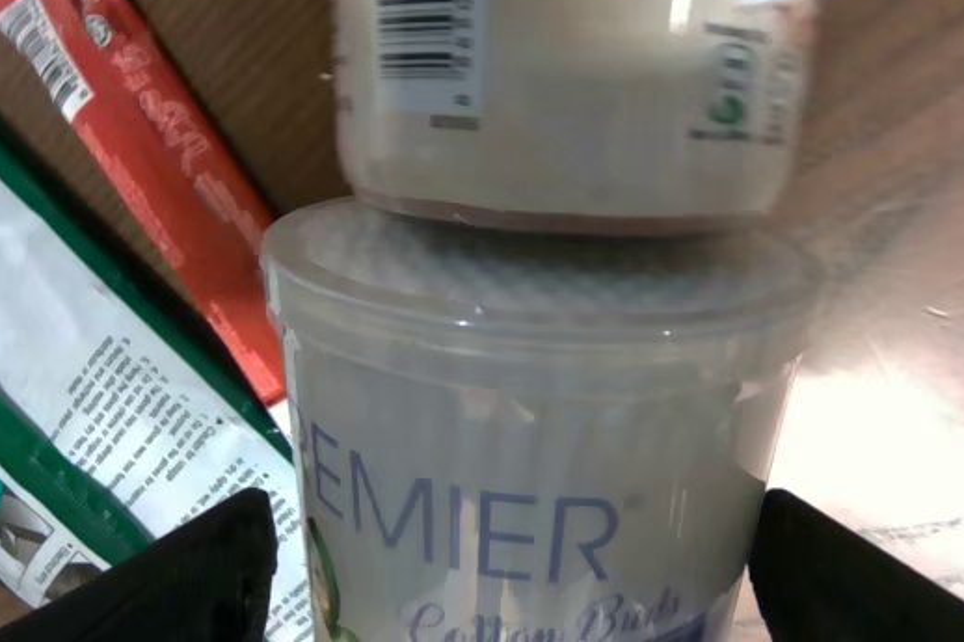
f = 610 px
What is the projected distance from the fingertips to the green packet near column 151, row 419 along the approach direction in centimetres? Just the number.
Answer: 6.1
Identify whether the green packet near column 151, row 419 is left or right of the gripper in the image.
Answer: left
